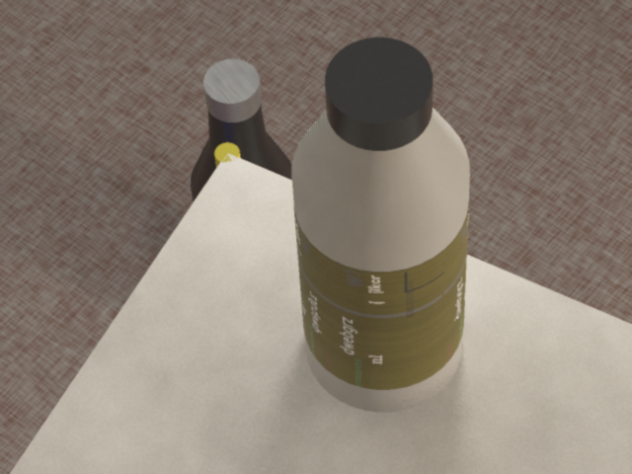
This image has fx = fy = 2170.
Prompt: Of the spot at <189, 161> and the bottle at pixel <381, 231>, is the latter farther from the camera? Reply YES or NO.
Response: NO.

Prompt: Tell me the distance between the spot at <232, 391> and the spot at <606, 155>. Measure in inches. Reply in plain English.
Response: 29.0 inches

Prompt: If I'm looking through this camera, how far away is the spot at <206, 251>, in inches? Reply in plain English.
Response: The spot at <206, 251> sits about 29.2 inches away.

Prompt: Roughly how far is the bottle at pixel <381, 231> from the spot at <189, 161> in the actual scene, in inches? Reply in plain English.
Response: About 31.7 inches.

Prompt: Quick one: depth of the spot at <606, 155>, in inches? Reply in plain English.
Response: It's about 55.4 inches away.

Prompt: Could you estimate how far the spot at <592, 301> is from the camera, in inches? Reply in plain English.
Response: Estimated at 53.0 inches.

